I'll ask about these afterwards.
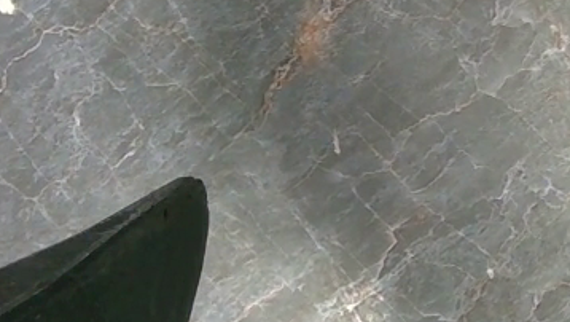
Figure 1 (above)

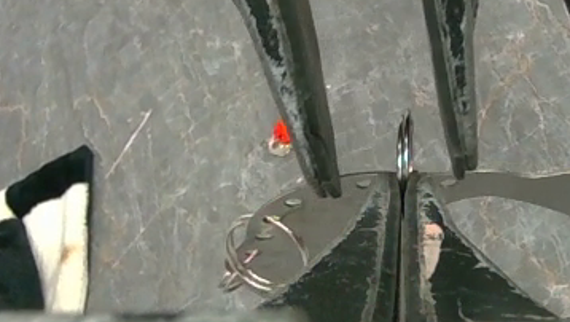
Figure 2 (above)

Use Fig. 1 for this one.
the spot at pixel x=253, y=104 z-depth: 23.1 cm
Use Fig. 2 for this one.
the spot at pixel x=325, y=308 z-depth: 8.3 cm
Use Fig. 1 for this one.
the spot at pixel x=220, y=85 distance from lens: 23.1 cm
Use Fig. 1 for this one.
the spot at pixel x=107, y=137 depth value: 23.7 cm
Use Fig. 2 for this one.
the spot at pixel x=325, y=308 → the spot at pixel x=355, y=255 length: 1.8 cm
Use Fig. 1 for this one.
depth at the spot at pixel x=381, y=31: 22.3 cm
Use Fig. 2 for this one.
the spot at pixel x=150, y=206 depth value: 59.0 cm
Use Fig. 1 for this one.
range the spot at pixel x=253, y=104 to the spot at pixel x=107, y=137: 4.8 cm
